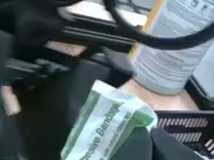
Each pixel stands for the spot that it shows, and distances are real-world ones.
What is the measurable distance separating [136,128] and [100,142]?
0.052 feet

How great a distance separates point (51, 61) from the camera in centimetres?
19.0

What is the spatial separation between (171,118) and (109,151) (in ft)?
1.079

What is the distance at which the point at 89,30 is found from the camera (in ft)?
1.958

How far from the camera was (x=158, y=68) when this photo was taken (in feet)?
1.761

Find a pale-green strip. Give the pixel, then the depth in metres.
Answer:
(92, 143), 0.117 metres

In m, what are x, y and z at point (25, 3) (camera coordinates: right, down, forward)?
(-0.039, -0.037, 0.166)

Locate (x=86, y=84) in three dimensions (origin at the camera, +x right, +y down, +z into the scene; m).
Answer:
(-0.011, 0.002, 0.183)

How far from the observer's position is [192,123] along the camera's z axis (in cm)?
45.5

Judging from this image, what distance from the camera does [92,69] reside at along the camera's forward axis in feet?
0.616

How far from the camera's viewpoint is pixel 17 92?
192 mm

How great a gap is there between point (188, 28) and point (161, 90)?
113 mm

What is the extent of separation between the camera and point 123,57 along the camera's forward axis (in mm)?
226

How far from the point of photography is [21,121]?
184mm
